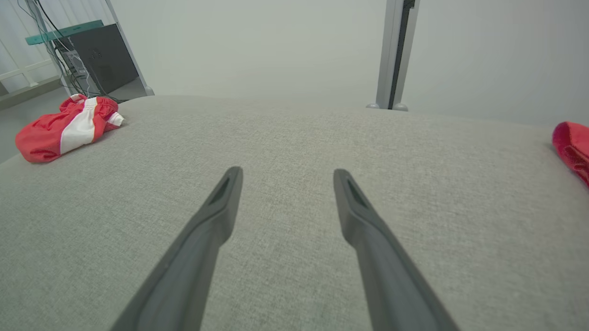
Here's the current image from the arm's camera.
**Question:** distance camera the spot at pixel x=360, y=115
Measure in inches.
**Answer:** 13.9 in

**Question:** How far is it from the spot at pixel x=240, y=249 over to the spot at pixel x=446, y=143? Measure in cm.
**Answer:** 24.7 cm

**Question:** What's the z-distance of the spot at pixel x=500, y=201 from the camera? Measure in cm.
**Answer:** 19.0 cm

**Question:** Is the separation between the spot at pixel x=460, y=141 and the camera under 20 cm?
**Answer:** no

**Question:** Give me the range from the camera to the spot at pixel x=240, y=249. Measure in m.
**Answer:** 0.180 m

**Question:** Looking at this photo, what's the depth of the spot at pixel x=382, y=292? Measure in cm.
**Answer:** 6.2 cm

